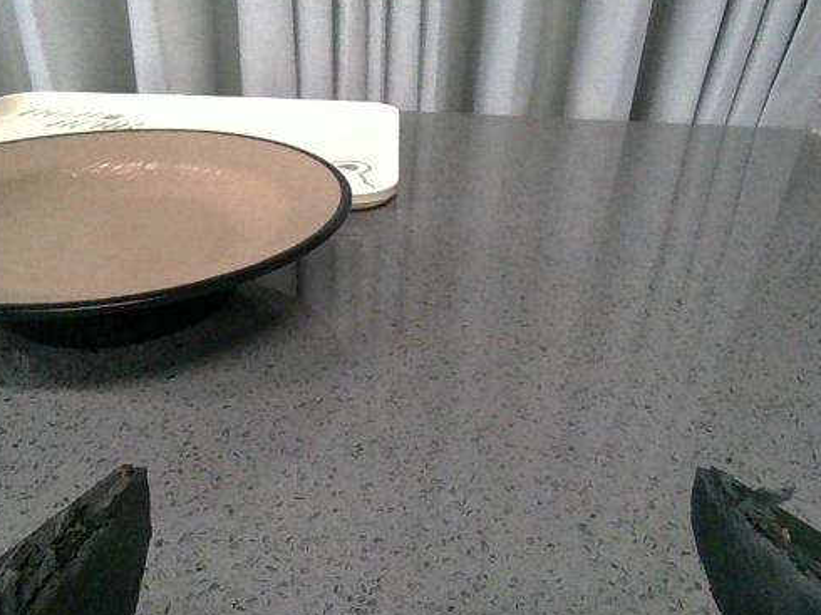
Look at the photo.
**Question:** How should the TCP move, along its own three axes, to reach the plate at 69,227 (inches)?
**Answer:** Move 5.8 in left, 1.8 in down and 9.1 in forward.

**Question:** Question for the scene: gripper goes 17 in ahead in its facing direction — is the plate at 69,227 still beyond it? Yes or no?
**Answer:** No

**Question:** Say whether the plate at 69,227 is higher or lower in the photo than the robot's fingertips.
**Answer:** The plate at 69,227 is higher in the photo.

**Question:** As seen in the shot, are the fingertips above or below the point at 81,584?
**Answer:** In the shot, the fingertips are above the point at 81,584.

